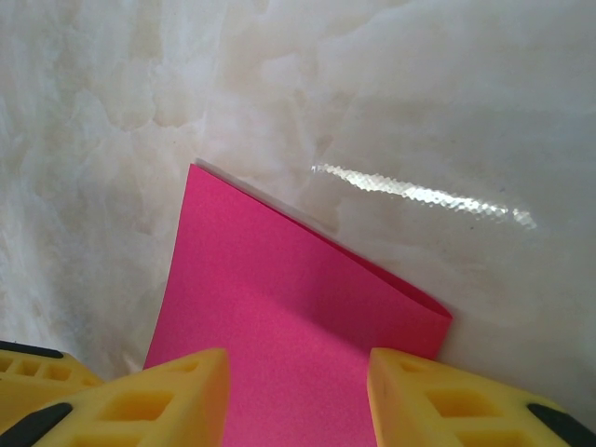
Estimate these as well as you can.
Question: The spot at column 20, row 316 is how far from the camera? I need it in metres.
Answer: 0.253

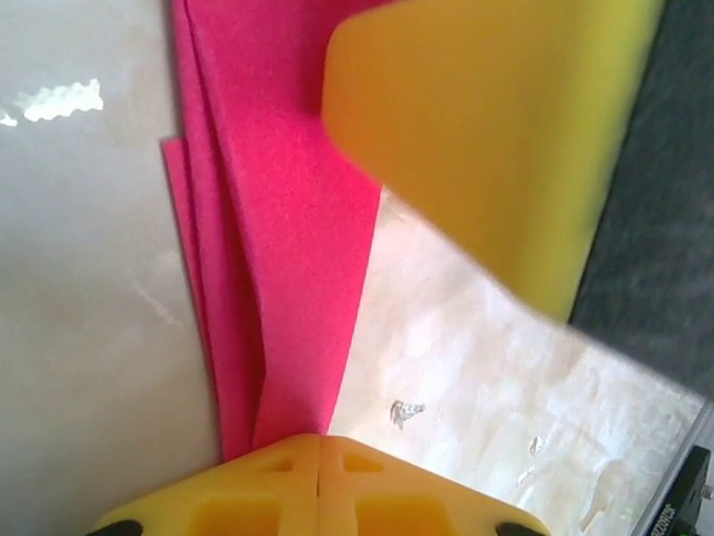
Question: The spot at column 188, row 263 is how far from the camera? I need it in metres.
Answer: 0.069

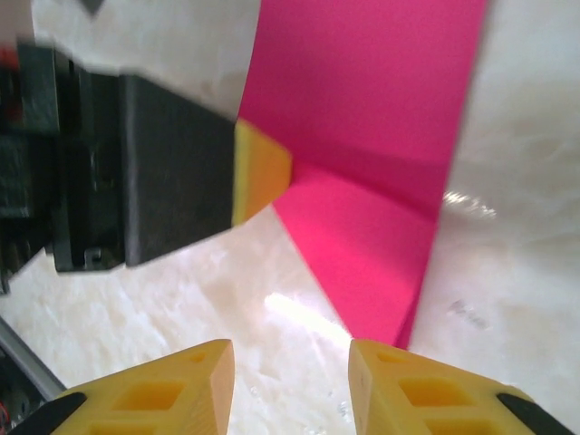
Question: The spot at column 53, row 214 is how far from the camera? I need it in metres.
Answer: 0.095

